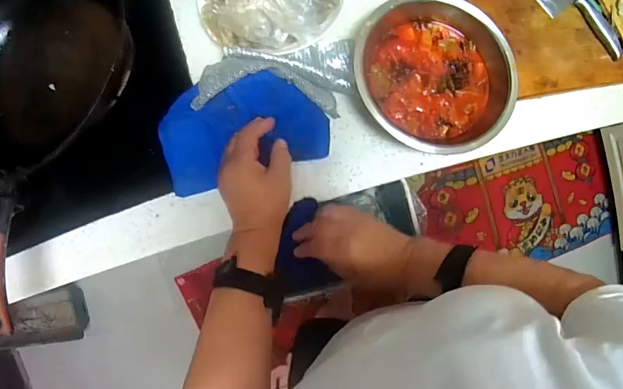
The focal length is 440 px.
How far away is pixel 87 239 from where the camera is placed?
2.009ft

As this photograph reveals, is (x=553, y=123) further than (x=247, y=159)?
Yes

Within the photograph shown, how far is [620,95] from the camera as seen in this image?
59.4 centimetres

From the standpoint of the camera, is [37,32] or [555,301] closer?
[555,301]

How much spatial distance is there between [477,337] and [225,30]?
1.576ft

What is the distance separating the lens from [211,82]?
0.56 m

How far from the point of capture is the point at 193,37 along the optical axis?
0.60 meters

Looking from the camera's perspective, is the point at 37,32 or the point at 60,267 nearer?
the point at 37,32

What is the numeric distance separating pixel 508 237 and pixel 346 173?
100.4 cm

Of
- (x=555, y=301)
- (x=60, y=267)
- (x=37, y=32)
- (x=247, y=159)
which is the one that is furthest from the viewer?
(x=60, y=267)

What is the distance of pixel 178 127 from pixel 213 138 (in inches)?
2.10

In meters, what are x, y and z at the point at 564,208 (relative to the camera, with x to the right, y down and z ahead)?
(0.906, 0.020, 1.368)

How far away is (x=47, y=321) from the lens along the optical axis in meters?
1.39

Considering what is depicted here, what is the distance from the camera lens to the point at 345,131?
0.60m

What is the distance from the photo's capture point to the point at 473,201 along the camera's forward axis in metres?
1.39

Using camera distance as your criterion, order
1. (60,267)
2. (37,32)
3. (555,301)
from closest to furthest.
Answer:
(555,301)
(37,32)
(60,267)

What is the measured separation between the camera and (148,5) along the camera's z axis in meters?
0.89

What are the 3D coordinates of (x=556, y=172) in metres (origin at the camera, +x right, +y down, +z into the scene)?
(0.863, -0.106, 1.364)

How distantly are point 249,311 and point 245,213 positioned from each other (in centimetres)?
10.6

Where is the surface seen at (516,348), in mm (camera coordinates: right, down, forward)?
(129, 90, 235)

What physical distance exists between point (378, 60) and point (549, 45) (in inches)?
11.00

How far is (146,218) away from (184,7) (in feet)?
1.08

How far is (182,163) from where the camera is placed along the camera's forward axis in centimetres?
58.7
